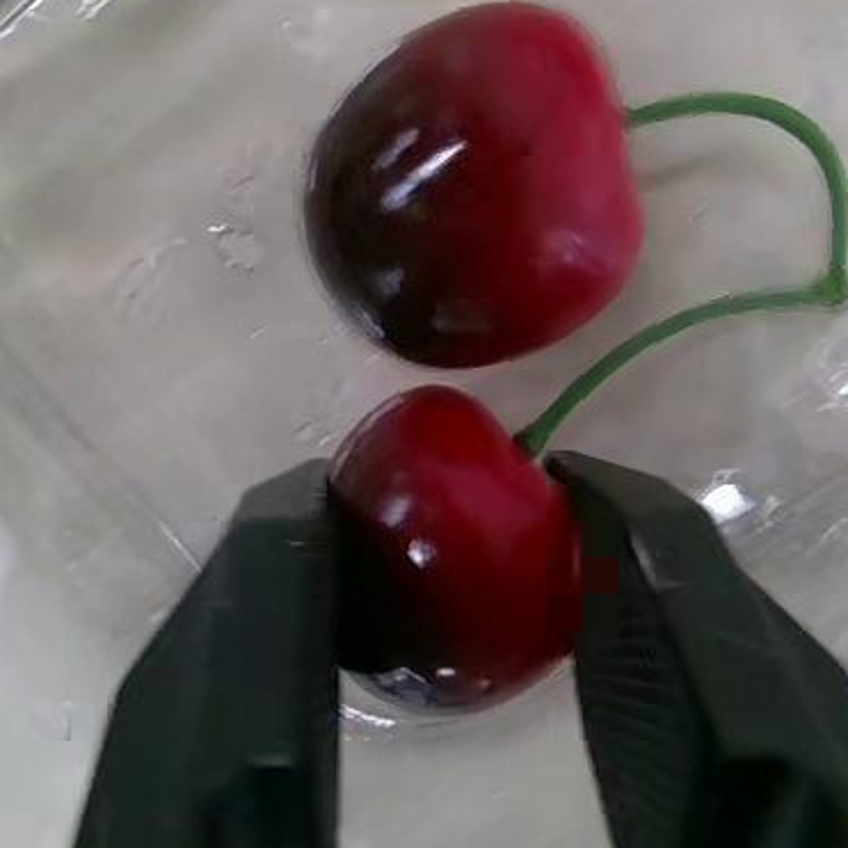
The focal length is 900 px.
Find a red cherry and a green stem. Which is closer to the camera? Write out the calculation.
Red cherry: at (472, 195), depth: about 8.1 cm
Green stem: at (833, 286), depth: about 10.3 cm
Compare the depths: 8.1 < 10.3
Answer: red cherry
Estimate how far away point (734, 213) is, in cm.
10.0
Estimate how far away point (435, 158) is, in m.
0.082
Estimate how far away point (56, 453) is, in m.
0.112
